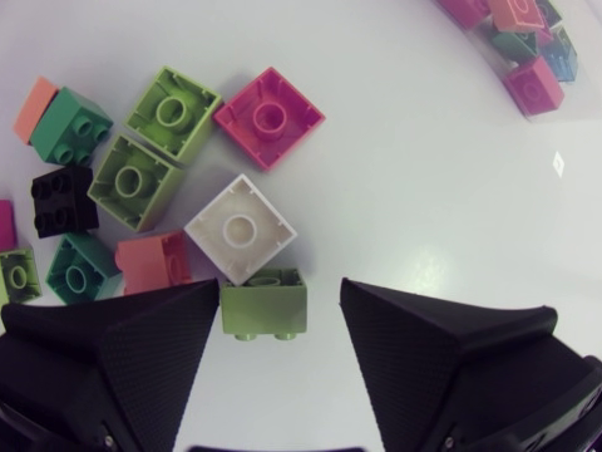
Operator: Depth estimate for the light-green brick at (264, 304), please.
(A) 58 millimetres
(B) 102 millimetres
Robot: B
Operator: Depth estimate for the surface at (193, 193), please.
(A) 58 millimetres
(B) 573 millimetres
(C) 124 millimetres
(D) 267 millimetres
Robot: C
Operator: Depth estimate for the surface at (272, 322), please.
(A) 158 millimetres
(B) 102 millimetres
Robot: B
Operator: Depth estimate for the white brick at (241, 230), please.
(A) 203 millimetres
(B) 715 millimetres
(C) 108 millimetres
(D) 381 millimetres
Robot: C
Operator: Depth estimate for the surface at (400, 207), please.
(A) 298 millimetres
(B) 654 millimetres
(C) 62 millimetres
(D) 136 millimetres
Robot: D
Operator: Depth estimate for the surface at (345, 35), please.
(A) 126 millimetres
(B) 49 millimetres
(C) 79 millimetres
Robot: A
